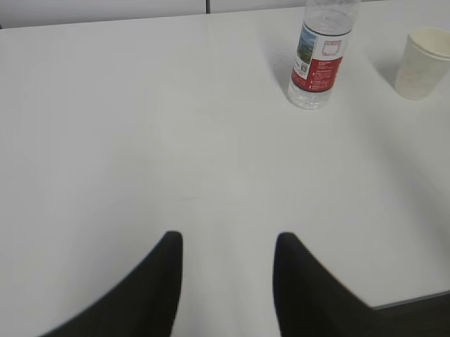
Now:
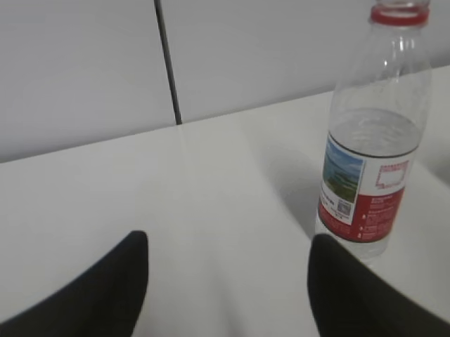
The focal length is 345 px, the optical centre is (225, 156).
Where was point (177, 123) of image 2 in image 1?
[207, 12]
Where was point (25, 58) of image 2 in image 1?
out of view
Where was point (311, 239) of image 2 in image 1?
[285, 94]
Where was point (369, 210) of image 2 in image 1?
[317, 70]
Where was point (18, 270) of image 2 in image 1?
[106, 87]
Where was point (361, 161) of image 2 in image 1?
[315, 36]
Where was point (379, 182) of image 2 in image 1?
[323, 51]
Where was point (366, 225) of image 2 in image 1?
[314, 79]
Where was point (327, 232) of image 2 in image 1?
[293, 85]
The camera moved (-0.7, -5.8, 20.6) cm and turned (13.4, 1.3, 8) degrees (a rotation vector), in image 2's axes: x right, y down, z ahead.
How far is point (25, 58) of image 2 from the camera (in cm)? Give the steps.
Match in image 1: out of view, so can't triangulate
Depth ≈ 42.0 cm
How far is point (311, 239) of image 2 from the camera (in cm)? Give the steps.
Match in image 1: (285, 94)
Lens distortion: small
Corrected for the turn = (285, 94) rotated by (-13.4, -1.3, -8) degrees = (273, 168)
Parallax in y = 168 − 239 = -71 px
Pixels from centre = 168 − 156 = 12 px
Depth = (focal length × move down − pixels from centre × move ahead) ÷ parallax = (345 × (-5.8) − 12 × 20.6) ÷ (-71) = (-2001 − 247.2) ÷ (-71) = -2248.2 ÷ (-71) = 31.7 cm
